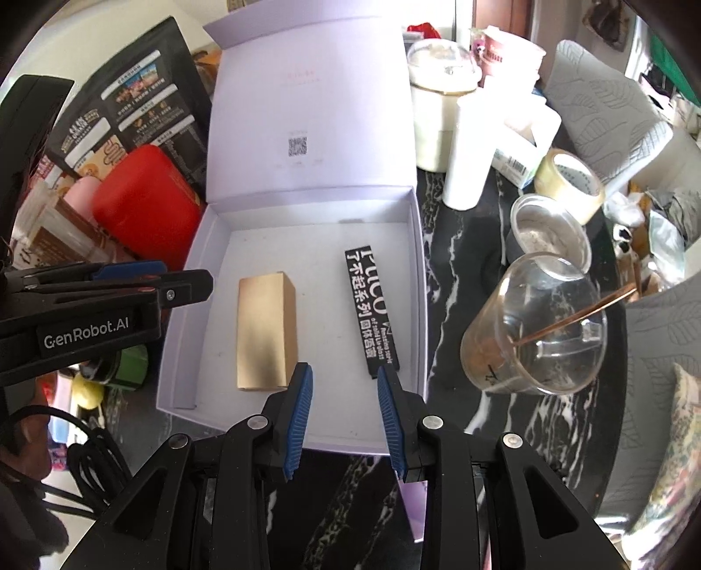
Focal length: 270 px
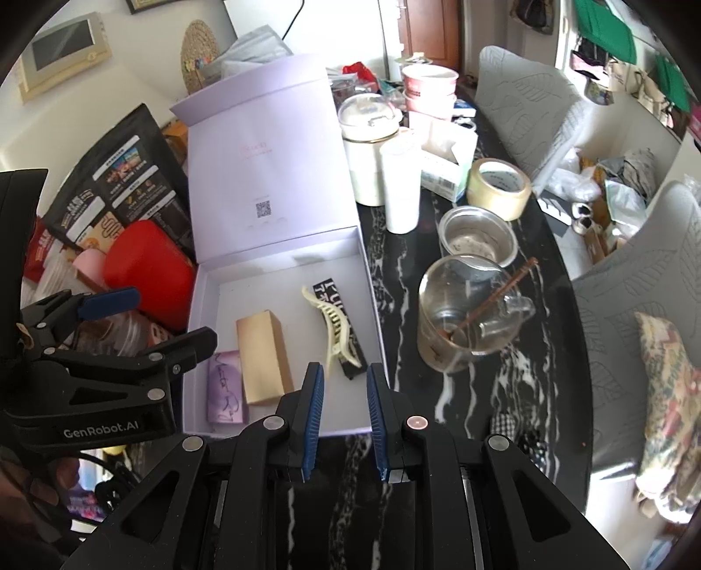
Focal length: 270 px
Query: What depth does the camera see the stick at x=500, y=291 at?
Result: 20.4 centimetres
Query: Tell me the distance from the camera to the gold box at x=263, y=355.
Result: 27.4 centimetres
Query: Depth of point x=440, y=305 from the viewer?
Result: 26.7 centimetres
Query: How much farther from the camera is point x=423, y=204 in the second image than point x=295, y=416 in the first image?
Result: 30.7 centimetres
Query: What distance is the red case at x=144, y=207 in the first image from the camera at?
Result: 19.2 centimetres
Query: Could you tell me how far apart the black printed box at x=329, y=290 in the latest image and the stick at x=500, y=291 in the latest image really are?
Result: 19.0 centimetres
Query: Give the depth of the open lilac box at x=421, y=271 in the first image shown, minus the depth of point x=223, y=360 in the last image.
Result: -9.7 centimetres
